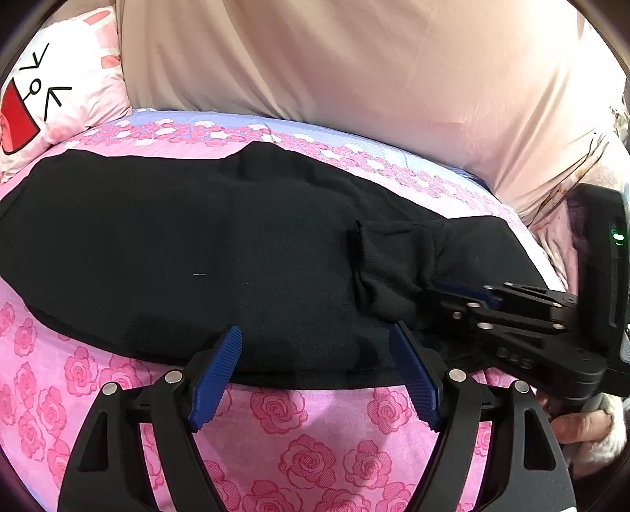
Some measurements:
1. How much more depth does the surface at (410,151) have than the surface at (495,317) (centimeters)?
Depth difference is 43.2cm.
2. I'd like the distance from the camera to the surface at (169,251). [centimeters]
Approximately 13.6cm.
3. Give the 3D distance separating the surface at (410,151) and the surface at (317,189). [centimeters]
Straight line: 45.1cm.
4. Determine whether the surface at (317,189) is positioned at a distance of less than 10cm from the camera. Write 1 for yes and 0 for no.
0
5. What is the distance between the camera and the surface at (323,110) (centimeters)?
Roughly 44.2cm.
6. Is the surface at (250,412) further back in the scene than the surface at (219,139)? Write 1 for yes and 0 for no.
0
